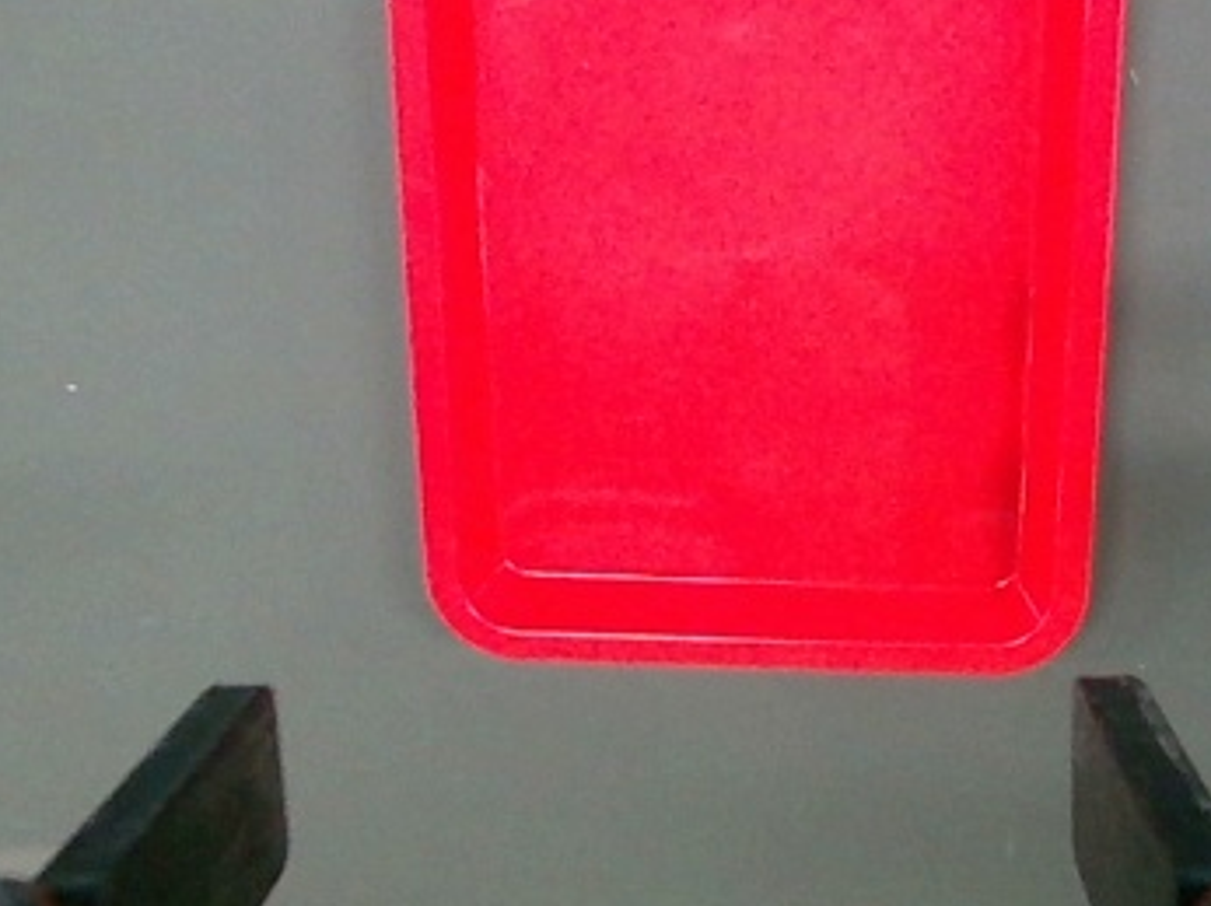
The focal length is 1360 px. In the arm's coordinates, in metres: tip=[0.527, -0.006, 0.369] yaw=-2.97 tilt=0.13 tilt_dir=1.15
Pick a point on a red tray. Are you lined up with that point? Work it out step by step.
Red tray: at (761, 75)
Going straight down, the gripper lands at: (811, 228)
Error right in the image ≈ -0.018 m
Error up in the image ≈ 0.059 m
Image right, in the arm's axes = (cos(yaw), sin(yaw)) = (cos(-2.97), sin(-2.97)) = (-0.985, -0.171)
Image up, in the arm's axes = (-sin(yaw), cos(yaw)) = (0.171, -0.985)
Move = error right × image right + error up × image up = -0.018 × (-0.985, -0.171) + 0.059 × (0.171, -0.985) = (0.028, -0.055) m
Target = tip + move = (0.527, -0.006) + (0.028, -0.055) = (0.555, -0.061) m
Distance to move = √(0.028² + (-0.055)²) = 0.062 m
Lined up (within 0.02 m)? 0.062 ≥ 0.02, so no
